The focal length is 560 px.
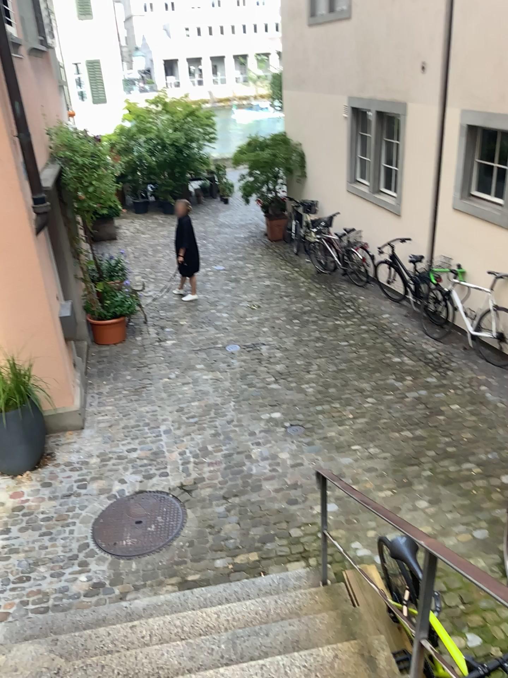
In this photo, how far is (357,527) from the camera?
4.15 meters

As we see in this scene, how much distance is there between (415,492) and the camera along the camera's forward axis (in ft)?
14.2

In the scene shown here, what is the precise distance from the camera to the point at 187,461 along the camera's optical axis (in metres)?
4.93

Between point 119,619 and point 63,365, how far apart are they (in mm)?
2146

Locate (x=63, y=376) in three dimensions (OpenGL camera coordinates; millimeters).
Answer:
(-1613, -378, -4793)

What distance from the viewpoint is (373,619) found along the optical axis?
3092 millimetres

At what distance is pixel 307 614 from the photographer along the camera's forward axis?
3.16m

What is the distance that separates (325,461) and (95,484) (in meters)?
1.96

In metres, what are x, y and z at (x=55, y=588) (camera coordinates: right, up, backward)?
(-1.32, -1.71, -3.76)

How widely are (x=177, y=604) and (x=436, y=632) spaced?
6.84ft

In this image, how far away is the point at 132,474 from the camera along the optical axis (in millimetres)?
4863

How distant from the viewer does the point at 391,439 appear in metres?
4.98

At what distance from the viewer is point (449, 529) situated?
4.05m

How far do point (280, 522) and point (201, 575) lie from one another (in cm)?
74

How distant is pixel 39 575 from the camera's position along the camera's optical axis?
3.88m

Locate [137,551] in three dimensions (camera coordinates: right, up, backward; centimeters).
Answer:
(-85, -161, -412)
